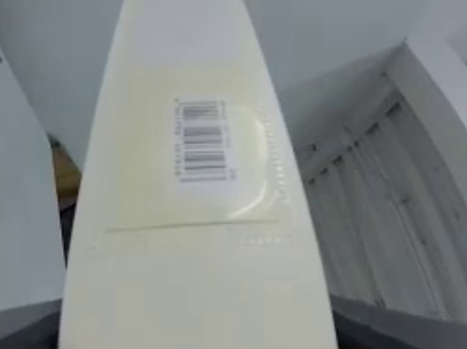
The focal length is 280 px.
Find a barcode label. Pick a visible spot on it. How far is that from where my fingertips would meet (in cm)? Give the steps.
Where the fingertips would meet: pixel (220, 291), depth ≈ 11.0 cm
Barcode label: pixel (200, 122), depth ≈ 11.0 cm
Ahead = object depth − fingertip depth = 11.0 − 11.0 = 0.0 cm
Right of the fingertips ≈ -0.8 cm
Down from the fingertips ≈ -6.9 cm
Straight-line distance = √(ahead² + right² + down²) = √(0.0² + (-0.8)² + (-6.9)²) = 6.9 cm
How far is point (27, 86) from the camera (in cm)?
76.7
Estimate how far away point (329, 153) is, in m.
2.054
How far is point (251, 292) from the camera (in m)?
0.078
